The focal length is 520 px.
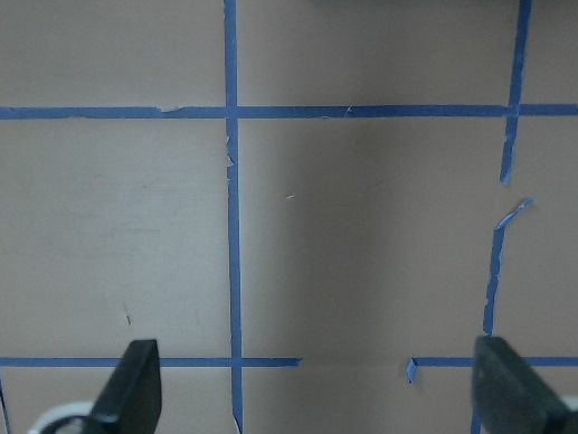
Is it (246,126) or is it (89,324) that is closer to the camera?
(246,126)

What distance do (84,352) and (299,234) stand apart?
0.24 meters

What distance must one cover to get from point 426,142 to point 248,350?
251 millimetres

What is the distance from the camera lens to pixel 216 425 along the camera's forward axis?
1.699 ft

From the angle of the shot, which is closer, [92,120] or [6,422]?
[92,120]

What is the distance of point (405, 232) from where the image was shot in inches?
18.54

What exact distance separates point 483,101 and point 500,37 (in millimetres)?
51

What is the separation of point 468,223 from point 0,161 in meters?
0.41

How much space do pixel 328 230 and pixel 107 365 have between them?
0.814ft

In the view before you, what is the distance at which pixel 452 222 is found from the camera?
0.47 metres

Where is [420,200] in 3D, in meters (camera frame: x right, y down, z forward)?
(0.116, -0.014, 0.464)

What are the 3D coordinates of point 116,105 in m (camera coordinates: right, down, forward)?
(-0.145, -0.094, 0.440)

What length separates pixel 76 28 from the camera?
0.42 m

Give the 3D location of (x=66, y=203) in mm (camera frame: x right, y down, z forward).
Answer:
(-197, -12, 458)

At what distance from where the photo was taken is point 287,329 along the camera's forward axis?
49.3cm

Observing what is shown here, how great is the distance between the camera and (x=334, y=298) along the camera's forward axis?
48.6cm

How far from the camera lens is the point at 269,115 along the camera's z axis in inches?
17.50

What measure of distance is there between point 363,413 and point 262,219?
22.1 cm

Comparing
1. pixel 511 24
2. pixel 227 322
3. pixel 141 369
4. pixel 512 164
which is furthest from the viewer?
pixel 227 322

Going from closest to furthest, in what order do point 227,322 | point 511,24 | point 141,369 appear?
point 141,369 < point 511,24 < point 227,322

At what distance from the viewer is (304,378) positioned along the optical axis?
0.51m

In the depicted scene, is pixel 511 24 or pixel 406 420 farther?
pixel 406 420

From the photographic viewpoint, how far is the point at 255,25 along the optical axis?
42.7cm
